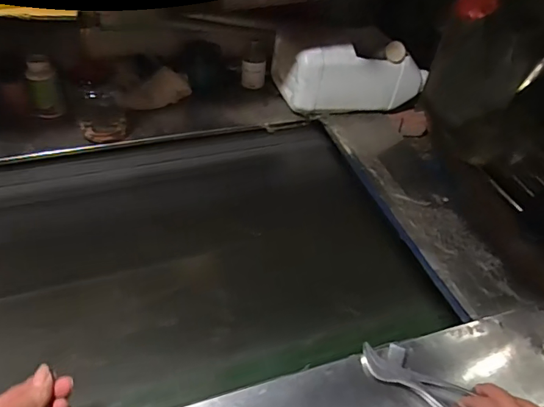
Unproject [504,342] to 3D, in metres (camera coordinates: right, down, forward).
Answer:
(0.287, 0.172, 0.579)

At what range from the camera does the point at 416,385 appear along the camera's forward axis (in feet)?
1.689

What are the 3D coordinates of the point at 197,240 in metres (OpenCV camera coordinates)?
(-0.114, 0.056, 0.713)

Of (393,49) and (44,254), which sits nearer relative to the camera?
(44,254)

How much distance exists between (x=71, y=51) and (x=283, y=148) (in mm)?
426

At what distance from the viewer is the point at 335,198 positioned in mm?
785

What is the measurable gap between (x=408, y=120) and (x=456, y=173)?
14.9 cm

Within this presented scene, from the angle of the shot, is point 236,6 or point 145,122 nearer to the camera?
point 236,6

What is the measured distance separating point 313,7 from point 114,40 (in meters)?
0.384

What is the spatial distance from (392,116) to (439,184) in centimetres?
17.2

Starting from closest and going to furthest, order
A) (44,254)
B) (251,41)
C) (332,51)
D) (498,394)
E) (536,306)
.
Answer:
(498,394)
(536,306)
(44,254)
(332,51)
(251,41)

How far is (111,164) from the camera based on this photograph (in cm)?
77.0

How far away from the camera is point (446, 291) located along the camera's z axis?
63.9cm

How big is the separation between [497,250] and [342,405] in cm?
48.1

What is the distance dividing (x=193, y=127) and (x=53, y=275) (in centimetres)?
35.1

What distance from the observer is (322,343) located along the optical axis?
0.557 m

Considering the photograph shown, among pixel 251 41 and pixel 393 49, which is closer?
pixel 393 49

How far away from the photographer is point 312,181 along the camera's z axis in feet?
2.666

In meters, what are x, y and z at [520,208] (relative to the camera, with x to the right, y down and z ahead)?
(0.446, 0.009, 0.839)

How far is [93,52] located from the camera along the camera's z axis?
90.6 cm

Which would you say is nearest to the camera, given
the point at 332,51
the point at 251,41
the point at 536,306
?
the point at 536,306

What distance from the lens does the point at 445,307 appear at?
0.632 meters

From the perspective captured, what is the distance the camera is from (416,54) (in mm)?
882
